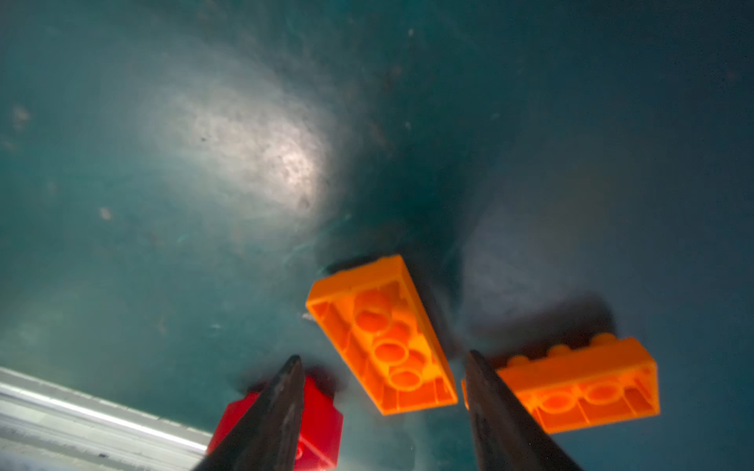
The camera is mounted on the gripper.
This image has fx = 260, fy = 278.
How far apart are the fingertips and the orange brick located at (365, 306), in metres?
Approximately 0.028 metres
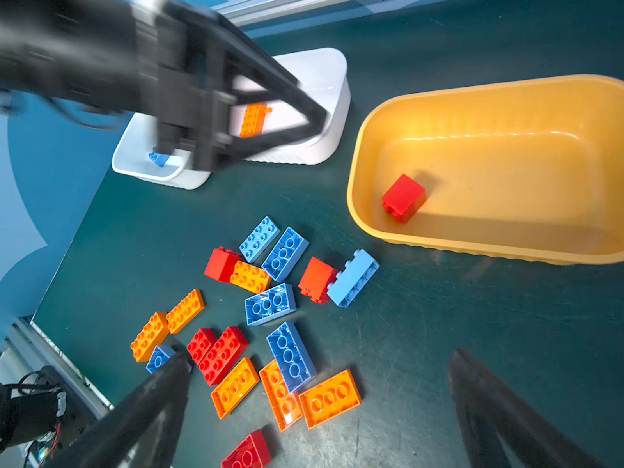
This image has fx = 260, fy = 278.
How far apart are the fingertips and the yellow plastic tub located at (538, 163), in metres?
Approximately 0.339 metres
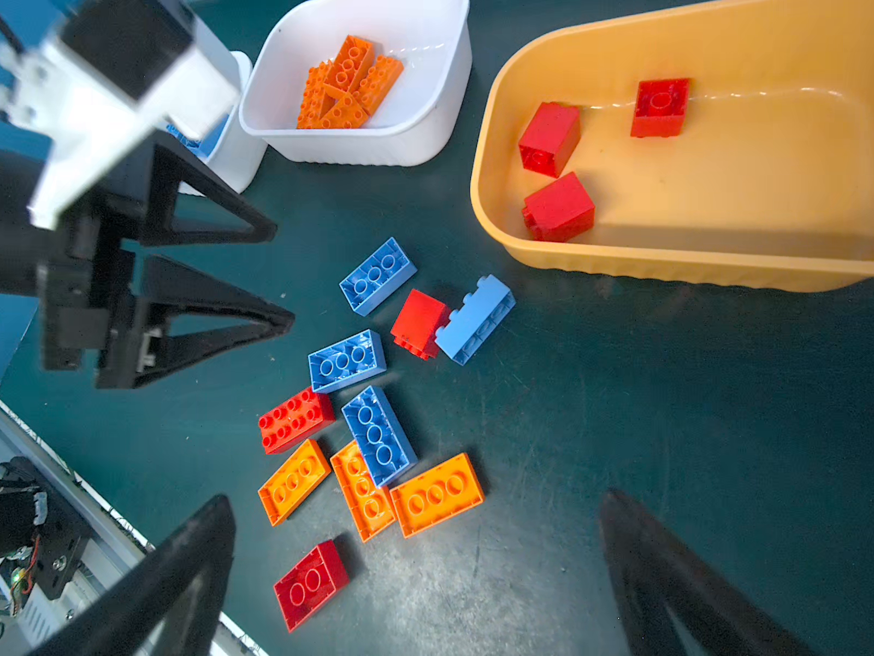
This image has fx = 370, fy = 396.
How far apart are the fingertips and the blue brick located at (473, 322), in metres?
Approximately 0.192 metres
